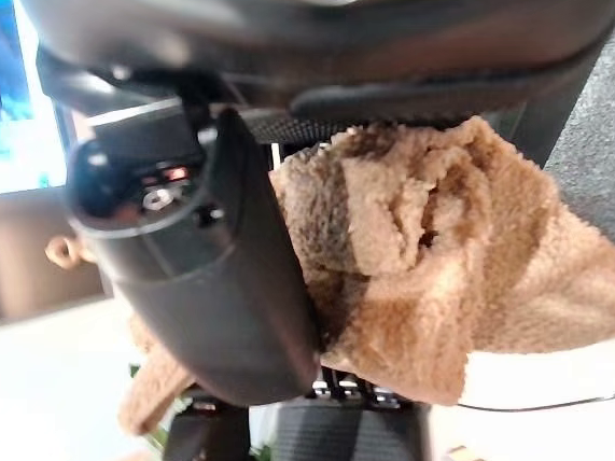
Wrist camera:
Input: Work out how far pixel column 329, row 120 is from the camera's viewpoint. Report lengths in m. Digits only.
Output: 0.062
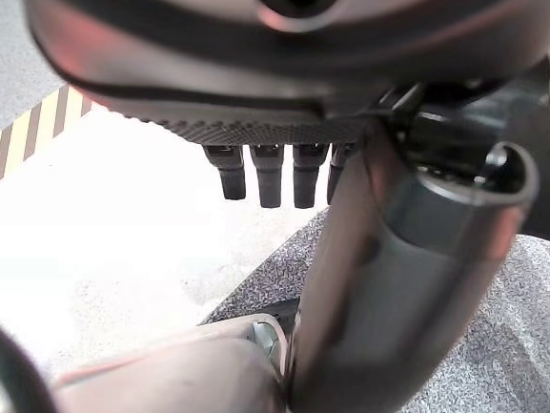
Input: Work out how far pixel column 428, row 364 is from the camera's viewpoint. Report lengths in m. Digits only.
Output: 0.065
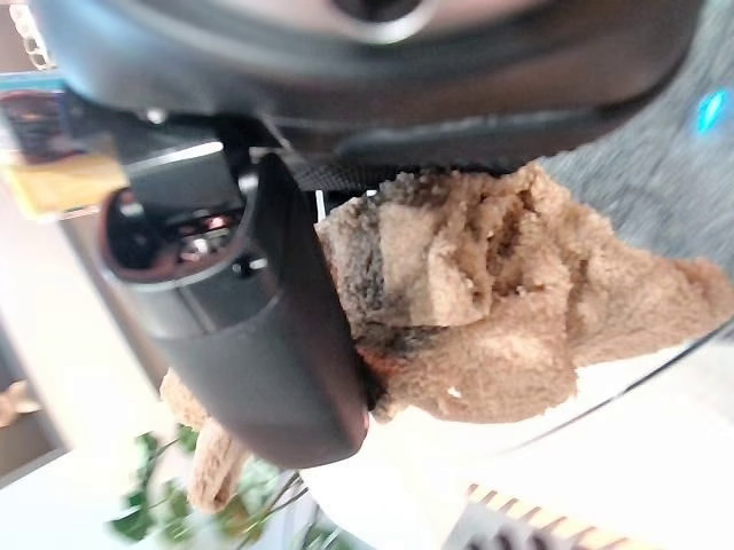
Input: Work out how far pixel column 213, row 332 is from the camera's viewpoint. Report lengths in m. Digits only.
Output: 0.060
